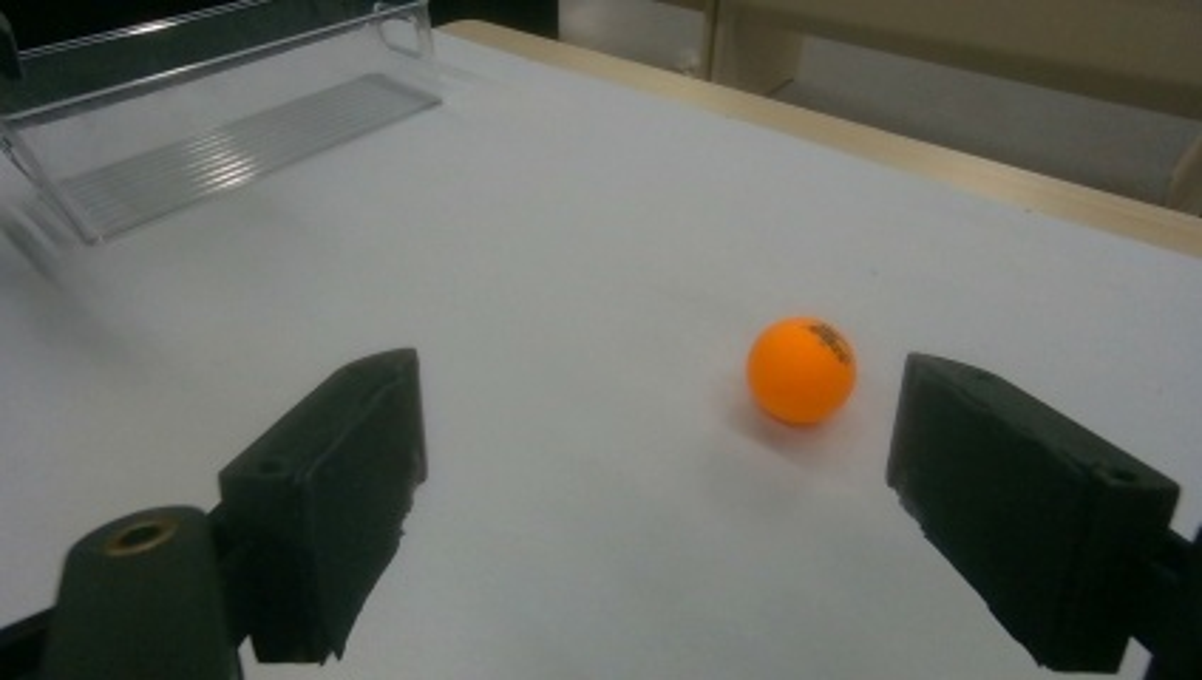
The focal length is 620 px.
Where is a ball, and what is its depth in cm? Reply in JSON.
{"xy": [803, 372], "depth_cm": 22.2}
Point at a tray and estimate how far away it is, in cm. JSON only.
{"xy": [242, 128], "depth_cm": 37.6}
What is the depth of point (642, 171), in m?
0.393
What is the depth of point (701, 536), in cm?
21.1
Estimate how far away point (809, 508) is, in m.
0.219
